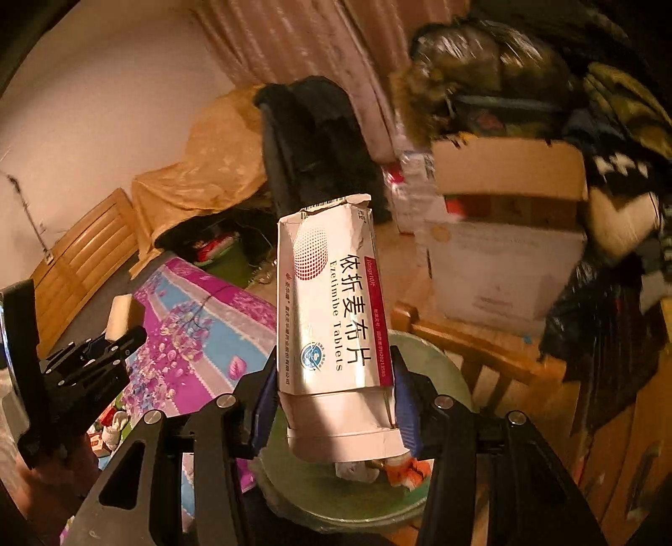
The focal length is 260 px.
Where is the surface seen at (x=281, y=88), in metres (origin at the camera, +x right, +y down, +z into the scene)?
(-0.256, -0.939, 0.944)

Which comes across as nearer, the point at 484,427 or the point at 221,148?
the point at 484,427

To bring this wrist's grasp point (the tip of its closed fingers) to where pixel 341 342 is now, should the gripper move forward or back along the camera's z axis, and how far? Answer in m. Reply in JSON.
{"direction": "back", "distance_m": 0.023}

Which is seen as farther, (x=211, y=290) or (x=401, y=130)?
(x=401, y=130)

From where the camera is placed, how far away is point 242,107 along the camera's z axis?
53.42 inches

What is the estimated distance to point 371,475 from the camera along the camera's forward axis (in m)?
0.296

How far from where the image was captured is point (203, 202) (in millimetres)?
1278

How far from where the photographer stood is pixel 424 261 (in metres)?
1.171

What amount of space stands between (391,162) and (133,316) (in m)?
1.271

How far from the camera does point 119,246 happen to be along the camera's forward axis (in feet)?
4.746

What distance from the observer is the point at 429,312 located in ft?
3.293

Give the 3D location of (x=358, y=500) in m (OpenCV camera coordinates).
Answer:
(0.030, 0.275, 0.248)

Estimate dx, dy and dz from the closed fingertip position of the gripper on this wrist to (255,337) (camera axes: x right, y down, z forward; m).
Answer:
(-0.139, 0.053, 0.299)

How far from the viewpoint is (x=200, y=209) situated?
1.248 m

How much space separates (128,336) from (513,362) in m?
0.410

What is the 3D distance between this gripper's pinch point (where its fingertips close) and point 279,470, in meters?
0.222

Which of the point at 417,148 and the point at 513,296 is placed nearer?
the point at 513,296

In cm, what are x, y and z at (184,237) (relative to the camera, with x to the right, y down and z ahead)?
(-89.3, -29.2, 132.6)

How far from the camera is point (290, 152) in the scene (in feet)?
3.634

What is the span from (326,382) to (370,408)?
0.070 feet

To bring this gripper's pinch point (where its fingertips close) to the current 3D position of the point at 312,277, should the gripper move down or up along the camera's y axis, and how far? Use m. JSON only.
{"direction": "up", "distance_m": 0.041}

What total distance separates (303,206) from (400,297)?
672 mm

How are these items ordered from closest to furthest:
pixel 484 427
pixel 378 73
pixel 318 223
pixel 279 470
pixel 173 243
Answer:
1. pixel 484 427
2. pixel 318 223
3. pixel 279 470
4. pixel 378 73
5. pixel 173 243

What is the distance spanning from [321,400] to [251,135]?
5.492ft

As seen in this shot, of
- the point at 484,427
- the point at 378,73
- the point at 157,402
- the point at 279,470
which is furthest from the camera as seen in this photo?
the point at 378,73

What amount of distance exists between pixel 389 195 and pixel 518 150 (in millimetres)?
965

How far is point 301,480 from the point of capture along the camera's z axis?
25.0 cm
